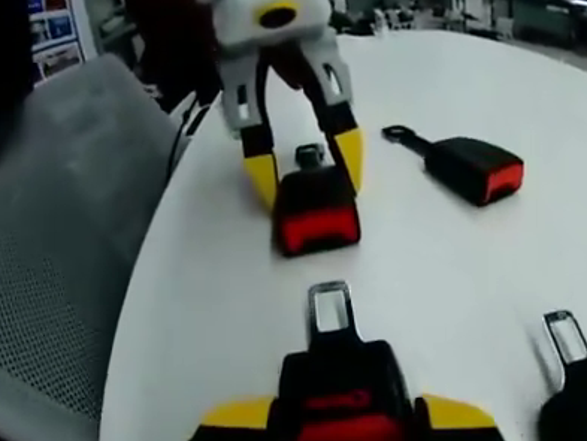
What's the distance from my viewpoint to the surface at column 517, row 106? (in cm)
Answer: 35.2 cm.
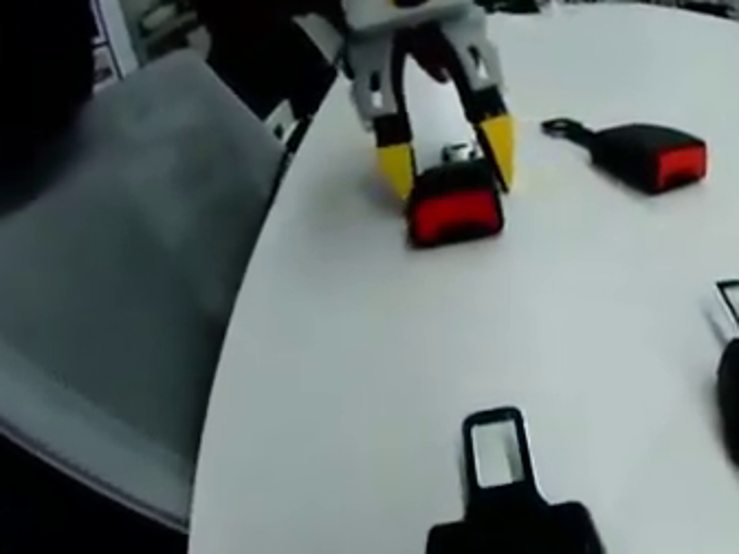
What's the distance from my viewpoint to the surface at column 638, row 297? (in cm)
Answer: 17.7 cm.
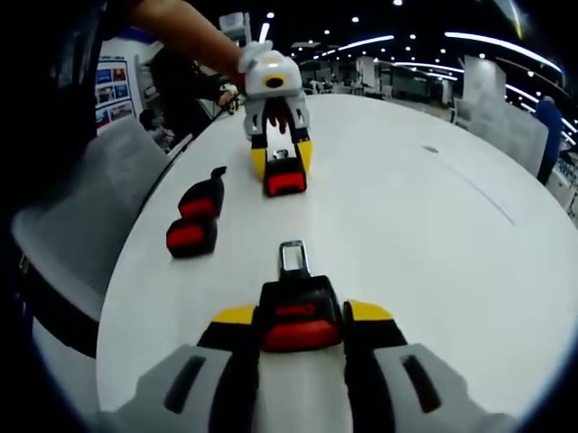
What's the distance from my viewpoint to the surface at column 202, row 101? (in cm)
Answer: 90.9 cm.
